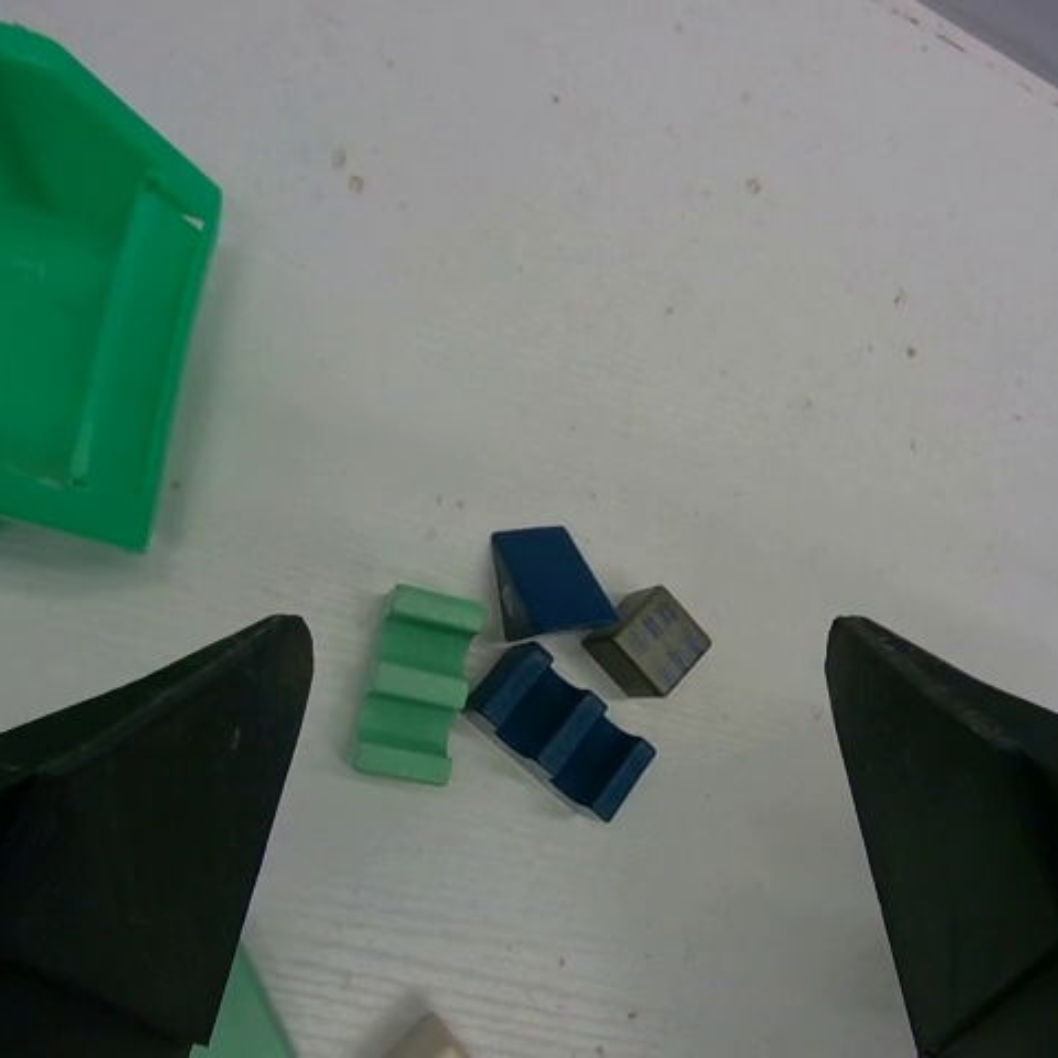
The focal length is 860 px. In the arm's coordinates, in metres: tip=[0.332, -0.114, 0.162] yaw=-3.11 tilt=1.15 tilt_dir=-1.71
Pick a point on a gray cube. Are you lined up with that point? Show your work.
Gray cube: at (653, 644)
Going straight down, the gripper lands at: (417, 726)
Gap right in the image ≈ 0.079 m
Gap up in the image ≈ 0.030 m
Image right, in the arm's axes = (cos(yaw), sin(yaw)) = (cos(-3.11), sin(-3.11)) = (-1.000, -0.032)
Image up, in the arm's axes = (-sin(yaw), cos(yaw)) = (0.032, -1.000)
Move = gap right × image right + gap up × image up = 0.079 × (-1.000, -0.032) + 0.030 × (0.032, -1.000) = (-0.078, -0.033) m
Target = tip + move = (0.332, -0.114) + (-0.078, -0.033) = (0.254, -0.147) m
Distance to move = √((-0.078)² + (-0.033)²) = 0.085 m
Lined up (within 0.02 m)? 0.085 ≥ 0.02, so no
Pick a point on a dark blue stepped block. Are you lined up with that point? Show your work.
Dark blue stepped block: at (545, 717)
Going straight down, the gripper lands at: (417, 726)
Gap right in the image ≈ 0.043 m
Gap up in the image ≈ 0.005 m
Image right, in the arm's axes = (cos(yaw), sin(yaw)) = (cos(-3.11), sin(-3.11)) = (-1.000, -0.032)
Image up, in the arm's axes = (-sin(yaw), cos(yaw)) = (0.032, -1.000)
Move = gap right × image right + gap up × image up = 0.043 × (-1.000, -0.032) + 0.005 × (0.032, -1.000) = (-0.043, -0.006) m
Target = tip + move = (0.332, -0.114) + (-0.043, -0.006) = (0.289, -0.120) m
Distance to move = √((-0.043)² + (-0.006)²) = 0.043 m
Lined up (within 0.02 m)? 0.043 ≥ 0.02, so no
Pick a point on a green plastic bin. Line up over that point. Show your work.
Green plastic bin: at (51, 230)
Going straight down, the gripper lands at: (417, 726)
Gap right in the image ≈ -0.128 m
Gap up in the image ≈ 0.156 m
Image right, in the arm's axes = (cos(yaw), sin(yaw)) = (cos(-3.11), sin(-3.11)) = (-1.000, -0.032)
Image up, in the arm's axes = (-sin(yaw), cos(yaw)) = (0.032, -1.000)
Move = gap right × image right + gap up × image up = -0.128 × (-1.000, -0.032) + 0.156 × (0.032, -1.000) = (0.133, -0.152) m
Target = tip + move = (0.332, -0.114) + (0.133, -0.152) = (0.465, -0.266) m
Distance to move = √(0.133² + (-0.152)²) = 0.202 m
Lined up already (within 0.02 m)? 0.202 ≥ 0.02, so no
